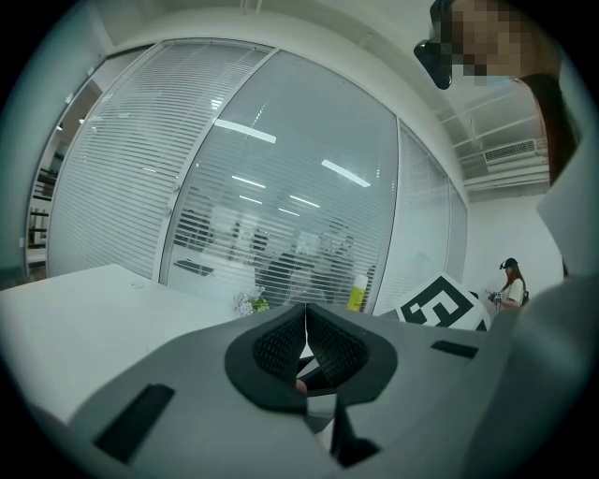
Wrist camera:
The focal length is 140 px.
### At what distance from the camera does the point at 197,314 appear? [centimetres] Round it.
about 38 centimetres

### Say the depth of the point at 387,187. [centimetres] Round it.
about 76 centimetres

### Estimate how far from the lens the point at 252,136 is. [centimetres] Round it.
about 52 centimetres

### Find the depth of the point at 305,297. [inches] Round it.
about 24 inches

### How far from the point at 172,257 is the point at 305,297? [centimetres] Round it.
about 57 centimetres

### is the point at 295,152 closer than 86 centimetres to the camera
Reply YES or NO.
YES

